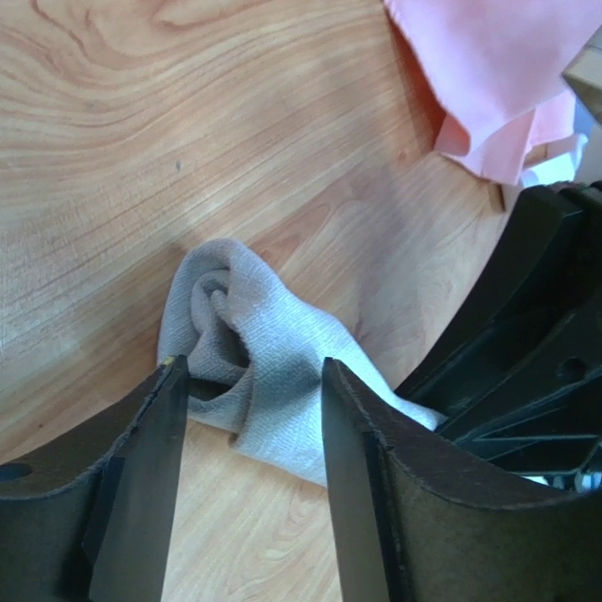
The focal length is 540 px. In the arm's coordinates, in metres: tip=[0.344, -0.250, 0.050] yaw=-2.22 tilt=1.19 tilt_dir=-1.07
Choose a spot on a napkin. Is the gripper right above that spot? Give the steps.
Napkin: pixel (255, 339)
Going straight down, the gripper lands at: (254, 375)
Error right in the picture: about -0.002 m
Error up in the picture: about 0.010 m
Picture right, in the arm's axes = (cos(yaw), sin(yaw)) = (cos(-2.22), sin(-2.22)) = (-0.605, -0.797)
Picture up, in the arm's axes = (-sin(yaw), cos(yaw)) = (0.797, -0.605)
Move = error right * picture right + error up * picture up = -0.002 * (-0.605, -0.797) + 0.010 * (0.797, -0.605) = (0.009, -0.004) m
Target = tip + move = (0.344, -0.250) + (0.009, -0.004) = (0.353, -0.254) m
Length of the move = sqrt(0.009^2 + (-0.004)^2) = 0.010 m
Lined up (within 0.02 m)? 0.010 < 0.02, so yes
